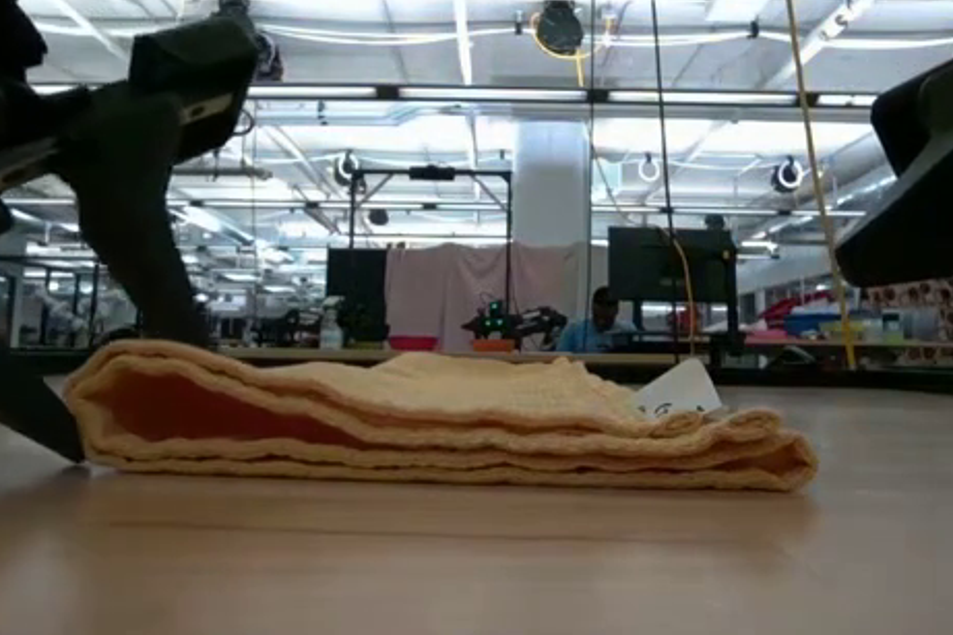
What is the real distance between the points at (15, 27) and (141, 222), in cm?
5.9
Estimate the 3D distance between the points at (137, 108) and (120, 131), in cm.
0.8
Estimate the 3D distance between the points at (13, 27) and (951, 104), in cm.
25.4
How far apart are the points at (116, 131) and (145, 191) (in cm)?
1.8
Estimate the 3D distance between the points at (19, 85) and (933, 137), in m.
0.26
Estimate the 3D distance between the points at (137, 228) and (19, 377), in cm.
4.9
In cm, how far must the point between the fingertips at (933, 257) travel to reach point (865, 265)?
2.6
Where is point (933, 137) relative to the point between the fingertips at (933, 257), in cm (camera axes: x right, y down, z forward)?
3.5, -3.4, 5.1
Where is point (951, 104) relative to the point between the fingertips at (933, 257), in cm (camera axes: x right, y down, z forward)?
3.8, -4.3, 4.8
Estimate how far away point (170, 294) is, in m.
0.19
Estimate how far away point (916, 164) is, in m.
0.18
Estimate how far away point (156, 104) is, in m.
0.19
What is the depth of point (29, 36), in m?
0.18
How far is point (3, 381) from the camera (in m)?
0.16
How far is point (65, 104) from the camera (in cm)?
19.5
